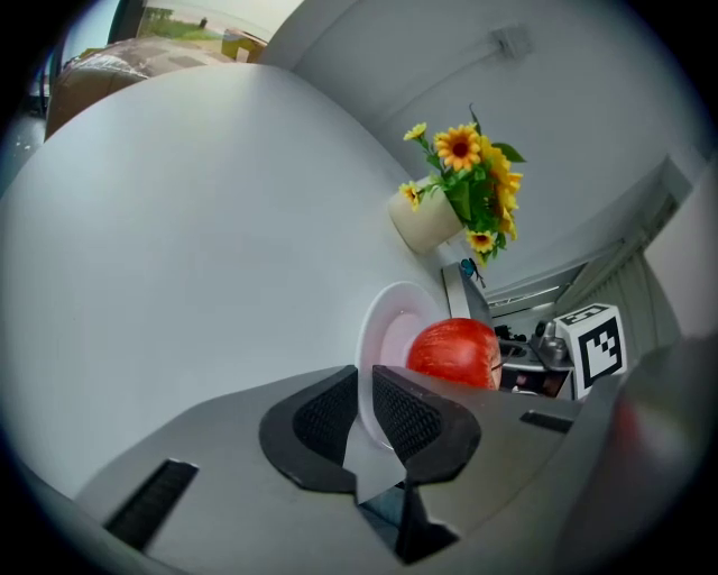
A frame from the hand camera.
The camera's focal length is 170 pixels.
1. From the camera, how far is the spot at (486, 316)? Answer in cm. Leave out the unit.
48.6
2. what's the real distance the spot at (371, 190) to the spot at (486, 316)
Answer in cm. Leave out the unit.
53.5
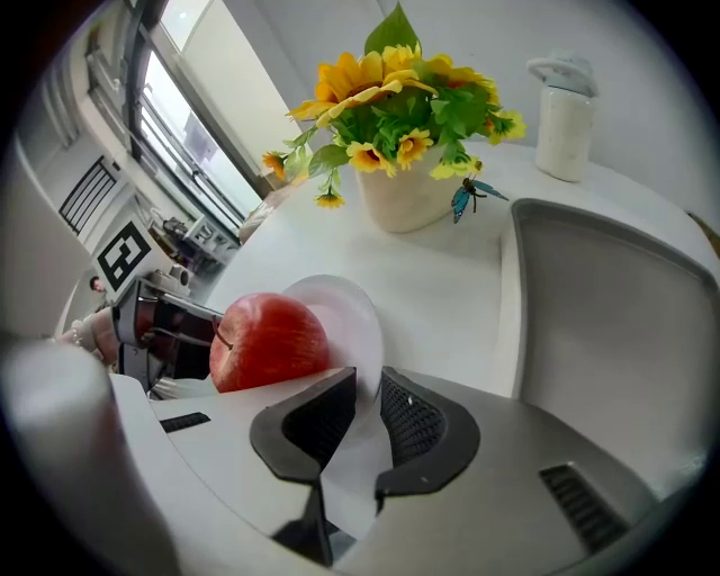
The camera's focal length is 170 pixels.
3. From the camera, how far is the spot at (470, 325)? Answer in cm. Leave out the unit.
11.5
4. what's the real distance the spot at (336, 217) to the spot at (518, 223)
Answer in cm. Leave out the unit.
23.8
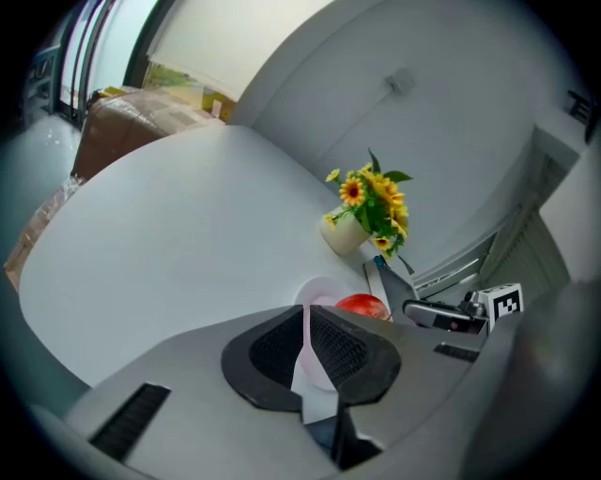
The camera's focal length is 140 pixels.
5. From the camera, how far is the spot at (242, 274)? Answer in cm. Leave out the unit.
14.0
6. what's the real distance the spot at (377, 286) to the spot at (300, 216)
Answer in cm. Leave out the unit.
23.4
